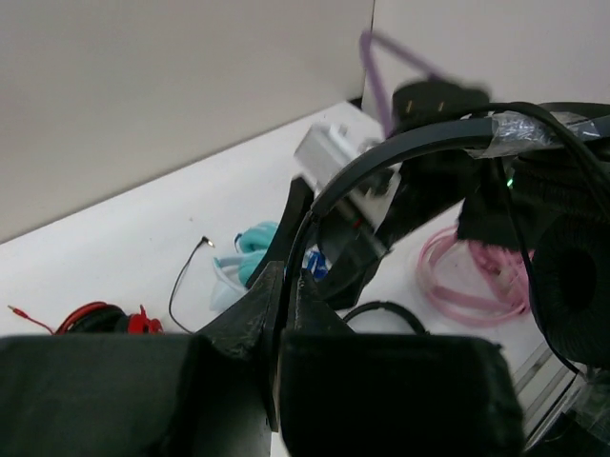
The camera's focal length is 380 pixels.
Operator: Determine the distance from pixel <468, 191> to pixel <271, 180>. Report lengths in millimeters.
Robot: 541 mm.
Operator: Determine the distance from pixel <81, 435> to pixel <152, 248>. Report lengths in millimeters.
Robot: 690 mm.
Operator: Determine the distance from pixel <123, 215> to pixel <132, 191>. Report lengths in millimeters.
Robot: 65 mm.
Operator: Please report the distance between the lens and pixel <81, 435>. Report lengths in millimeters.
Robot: 29 mm.
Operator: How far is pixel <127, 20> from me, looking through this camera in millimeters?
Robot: 556 mm.
